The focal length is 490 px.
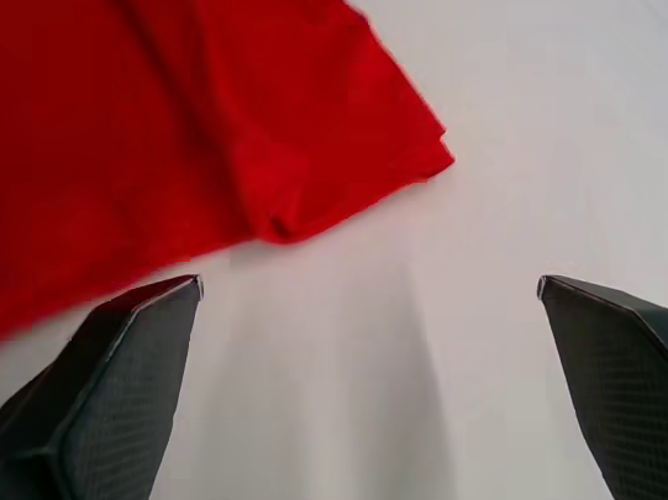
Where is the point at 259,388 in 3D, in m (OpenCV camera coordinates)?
(-0.018, 0.033, 0.116)

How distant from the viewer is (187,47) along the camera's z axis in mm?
157

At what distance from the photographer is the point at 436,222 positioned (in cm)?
15.2

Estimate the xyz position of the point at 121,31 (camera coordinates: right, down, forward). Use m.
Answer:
(-0.070, -0.072, 0.159)

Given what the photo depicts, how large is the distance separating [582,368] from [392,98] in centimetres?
11.6

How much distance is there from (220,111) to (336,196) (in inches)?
1.73

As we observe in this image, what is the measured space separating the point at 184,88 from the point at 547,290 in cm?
12.1

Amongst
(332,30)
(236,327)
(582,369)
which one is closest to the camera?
(582,369)

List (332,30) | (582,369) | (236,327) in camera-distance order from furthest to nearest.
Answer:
(332,30)
(236,327)
(582,369)

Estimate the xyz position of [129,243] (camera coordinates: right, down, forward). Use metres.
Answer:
(-0.053, -0.002, 0.125)

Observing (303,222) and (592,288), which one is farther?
(303,222)

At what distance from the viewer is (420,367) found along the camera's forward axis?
128 mm

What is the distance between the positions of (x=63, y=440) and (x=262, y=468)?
0.199 ft

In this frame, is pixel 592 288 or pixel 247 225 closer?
pixel 592 288

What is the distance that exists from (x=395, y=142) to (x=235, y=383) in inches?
3.64

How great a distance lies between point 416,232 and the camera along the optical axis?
14.9 centimetres

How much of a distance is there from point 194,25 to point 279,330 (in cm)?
10.7

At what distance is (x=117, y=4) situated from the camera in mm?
164

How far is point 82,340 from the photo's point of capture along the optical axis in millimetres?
68

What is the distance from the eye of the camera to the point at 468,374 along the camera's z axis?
12.9cm

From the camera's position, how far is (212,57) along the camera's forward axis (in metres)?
0.155

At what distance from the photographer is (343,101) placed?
165 mm
